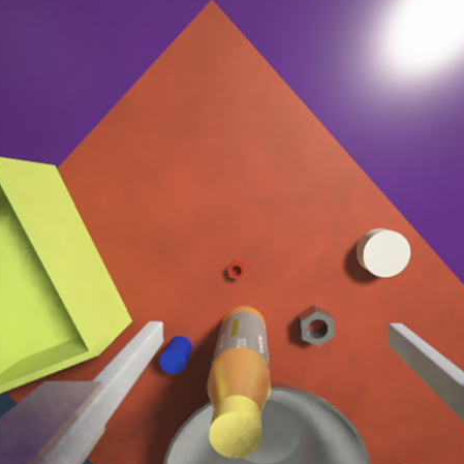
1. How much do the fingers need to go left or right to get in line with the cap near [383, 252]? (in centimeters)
Close to 11.0 centimeters right.
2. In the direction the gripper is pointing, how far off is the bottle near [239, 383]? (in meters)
Approximately 0.037 meters.
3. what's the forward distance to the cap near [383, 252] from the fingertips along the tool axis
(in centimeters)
12.5 centimeters in the pointing direction.
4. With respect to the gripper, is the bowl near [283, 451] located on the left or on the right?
Hmm, right.
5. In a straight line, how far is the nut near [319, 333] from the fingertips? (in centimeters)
About 16.4 centimeters from the nut near [319, 333].
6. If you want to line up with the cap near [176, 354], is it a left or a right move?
Pretty sure it's left.
